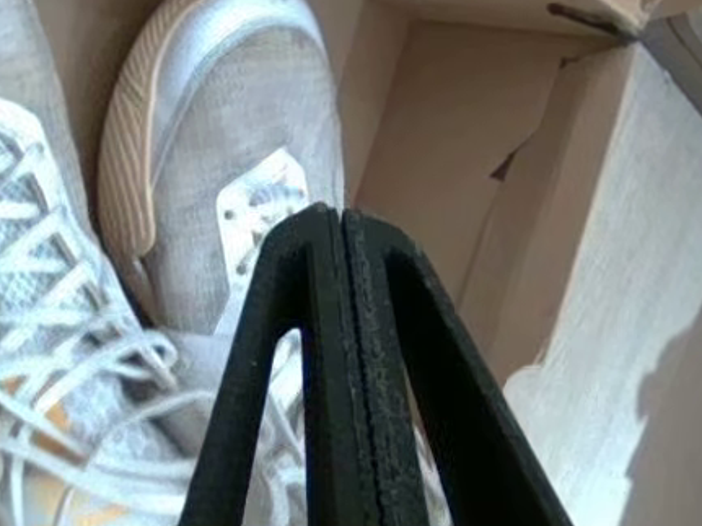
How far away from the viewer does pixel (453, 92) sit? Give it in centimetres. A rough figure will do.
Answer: 45 centimetres or so.
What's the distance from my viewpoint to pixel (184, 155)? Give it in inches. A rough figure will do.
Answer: It's 14 inches away.
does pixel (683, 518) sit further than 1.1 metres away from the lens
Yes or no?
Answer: No.
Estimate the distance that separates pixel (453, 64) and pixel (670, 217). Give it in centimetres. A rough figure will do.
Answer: It's about 27 centimetres.
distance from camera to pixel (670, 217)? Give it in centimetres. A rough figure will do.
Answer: Somewhere near 67 centimetres.
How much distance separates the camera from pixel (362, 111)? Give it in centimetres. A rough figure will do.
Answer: Roughly 46 centimetres.
